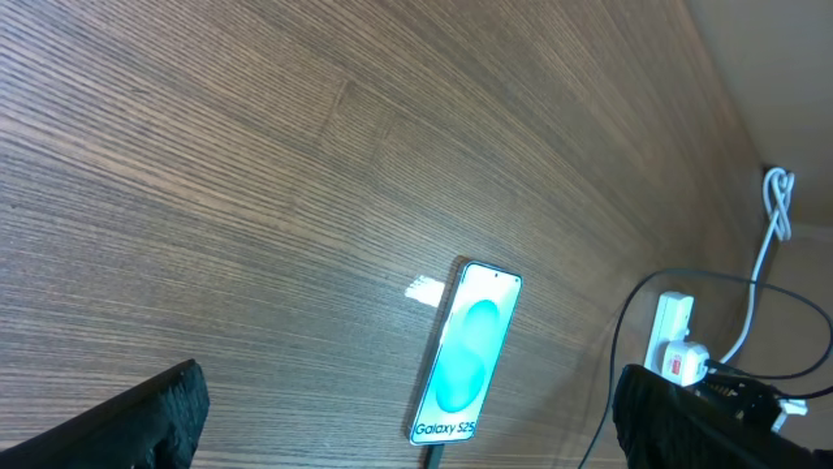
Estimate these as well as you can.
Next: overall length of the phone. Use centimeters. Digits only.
14.7
